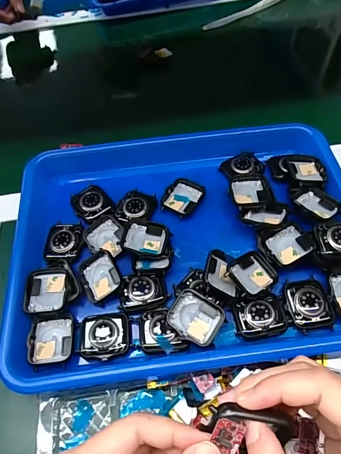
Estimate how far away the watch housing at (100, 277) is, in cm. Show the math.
Endpoints: (87, 259), (111, 294)
Real span ≈ 3.8 cm
Apparent span = √((111 - 87)² + (294 - 259)²) = 42 px
Focal length ≈ 340 px
Distance = focal length × real span / apparent span = 340 × 3.8 / 42 = 30.8 cm
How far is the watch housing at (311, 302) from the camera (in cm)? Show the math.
Endpoints: (303, 280), (314, 329)
Real span ≈ 4.3 cm
Apparent span = √((314 - 303)² + (329 - 280)²) = 50 px
Distance = focal length × real span / apparent span = 340 × 4.3 / 50 = 29.2 cm
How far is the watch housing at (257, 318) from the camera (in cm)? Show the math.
Endpoints: (234, 321), (284, 311)
Real span ≈ 4.3 cm
Apparent span = √((284 - 234)² + (321 - 311)²) = 51 px
Distance = focal length × real span / apparent span = 340 × 4.3 / 51 = 28.7 cm
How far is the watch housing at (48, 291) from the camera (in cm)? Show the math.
Endpoints: (45, 268), (45, 312)
Real span ≈ 4.0 cm
Apparent span = 312 - 268 = 44 px
Distance = focal length × real span / apparent span = 340 × 4.0 / 44 = 30.9 cm
